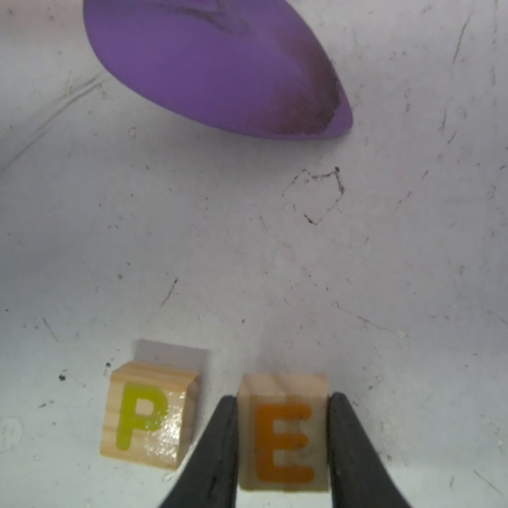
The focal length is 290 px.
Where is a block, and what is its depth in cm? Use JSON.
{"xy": [151, 392], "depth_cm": 10.6}
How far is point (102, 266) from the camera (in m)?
0.124
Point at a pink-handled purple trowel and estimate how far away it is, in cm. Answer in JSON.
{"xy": [230, 62], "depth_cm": 10.2}
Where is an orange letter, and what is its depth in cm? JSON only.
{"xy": [270, 441], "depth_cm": 8.7}
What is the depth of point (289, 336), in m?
0.117
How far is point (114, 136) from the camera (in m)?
0.127
